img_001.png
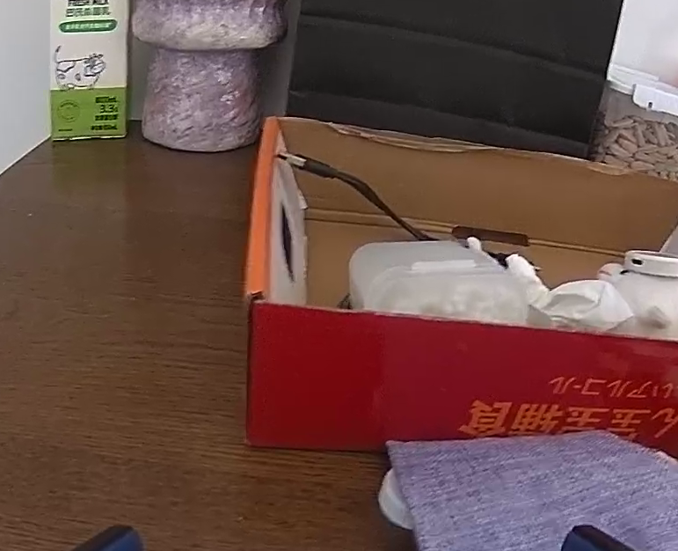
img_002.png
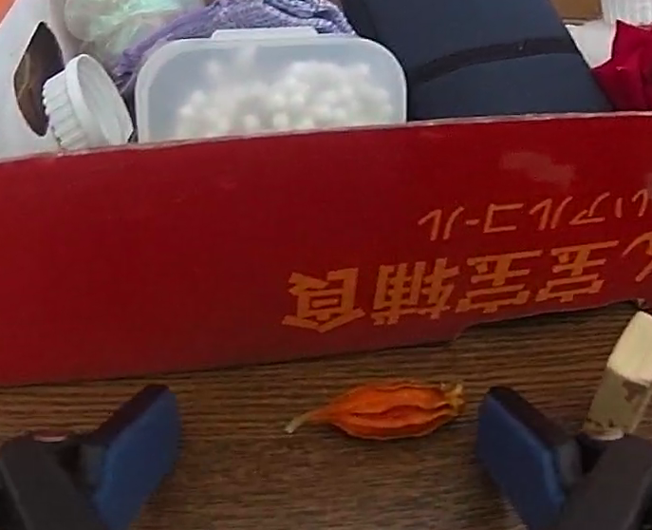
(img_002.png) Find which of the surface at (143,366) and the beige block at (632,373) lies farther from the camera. surface at (143,366)
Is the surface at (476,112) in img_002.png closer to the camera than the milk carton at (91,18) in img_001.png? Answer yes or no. yes
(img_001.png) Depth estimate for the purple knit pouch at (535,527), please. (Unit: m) 0.193
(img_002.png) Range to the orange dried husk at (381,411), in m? 0.161
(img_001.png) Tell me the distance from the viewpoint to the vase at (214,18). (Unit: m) 0.498
